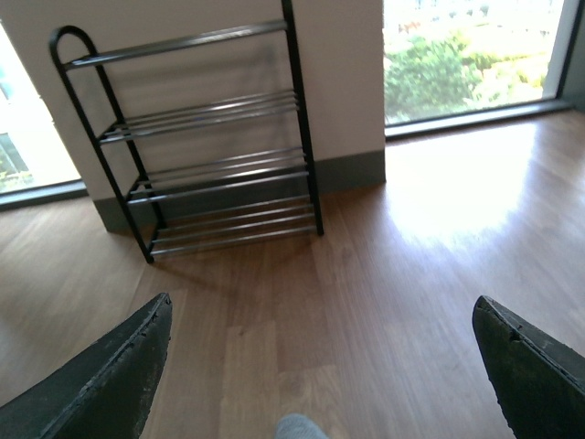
### How far away does pixel <257, 362> sit from the point where this was shot, in inches?
26

### How far away does pixel <239, 371> sit from the point where this was shot, in inches?
26

### How far away does pixel <416, 361> sit from the point where this was shot, in inches?
25

### How far away does pixel <197, 315> sit from the point where this was shot, in inches?
31

### How far away does pixel <149, 392> sit from the point where this was shot, in inches?
3

### How far away does pixel <245, 229> sit from the point where this was shot, in inches?
42

### For this image, determine the depth of pixel <418, 262>. Give it in inches.
33

